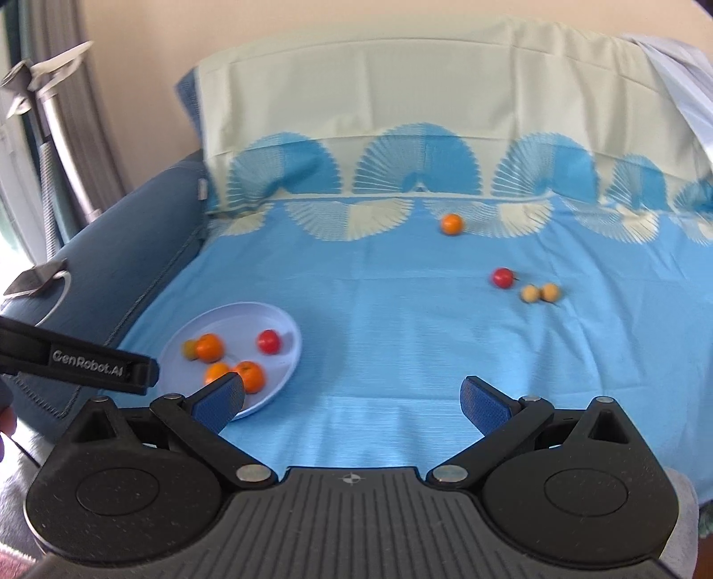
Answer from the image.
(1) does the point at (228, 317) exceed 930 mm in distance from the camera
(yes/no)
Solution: no
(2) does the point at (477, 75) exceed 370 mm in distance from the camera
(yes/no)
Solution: yes
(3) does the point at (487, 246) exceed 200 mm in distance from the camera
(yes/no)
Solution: yes
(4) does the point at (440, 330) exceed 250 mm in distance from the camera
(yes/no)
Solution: yes
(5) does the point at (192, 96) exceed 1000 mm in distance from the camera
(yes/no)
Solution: no
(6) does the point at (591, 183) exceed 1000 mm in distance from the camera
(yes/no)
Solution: no
